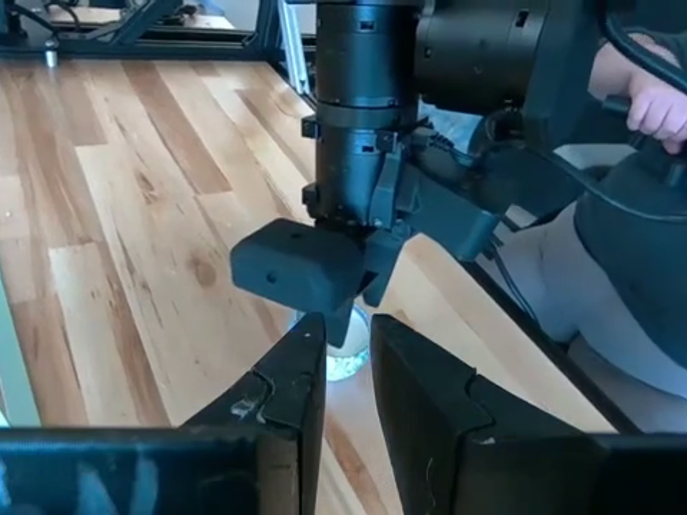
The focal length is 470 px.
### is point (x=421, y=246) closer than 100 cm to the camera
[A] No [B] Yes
[B] Yes

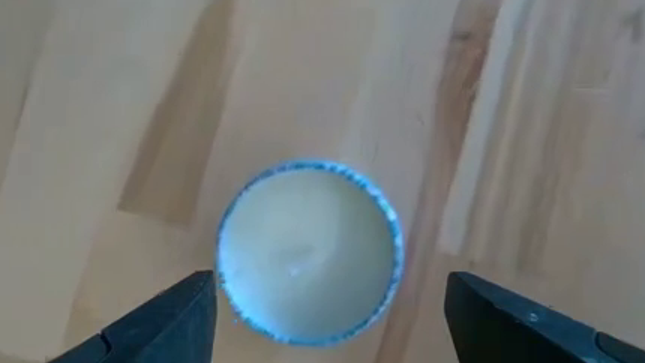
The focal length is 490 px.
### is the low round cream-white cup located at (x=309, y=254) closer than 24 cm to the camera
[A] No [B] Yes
[B] Yes

